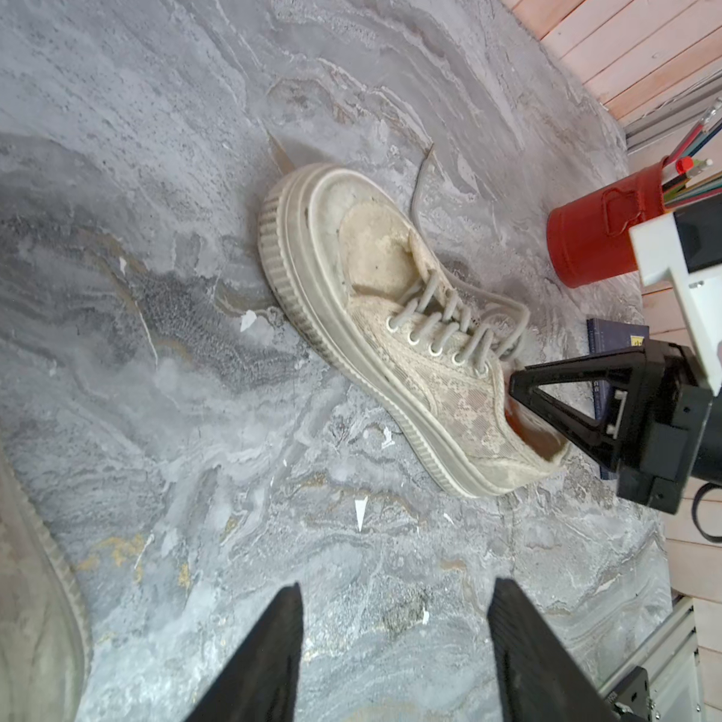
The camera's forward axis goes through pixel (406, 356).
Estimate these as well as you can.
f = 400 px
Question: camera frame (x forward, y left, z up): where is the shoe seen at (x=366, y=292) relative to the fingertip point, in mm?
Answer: [136, 18, 92]

